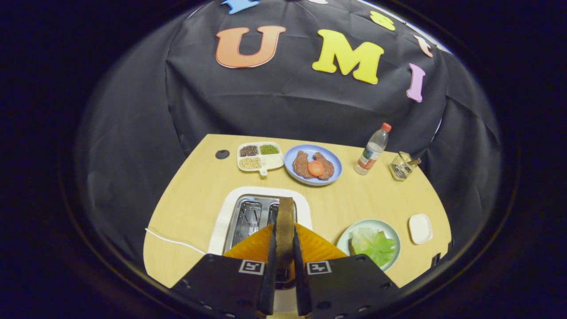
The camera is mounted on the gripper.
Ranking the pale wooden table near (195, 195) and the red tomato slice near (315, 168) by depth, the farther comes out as the red tomato slice.
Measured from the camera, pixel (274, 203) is 8 in away.
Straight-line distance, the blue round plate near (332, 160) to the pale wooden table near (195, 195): 19 in.
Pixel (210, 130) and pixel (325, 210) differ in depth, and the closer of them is pixel (325, 210).
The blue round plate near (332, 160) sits 21 in from the camera.
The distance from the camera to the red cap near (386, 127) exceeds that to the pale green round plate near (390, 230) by 4 in.
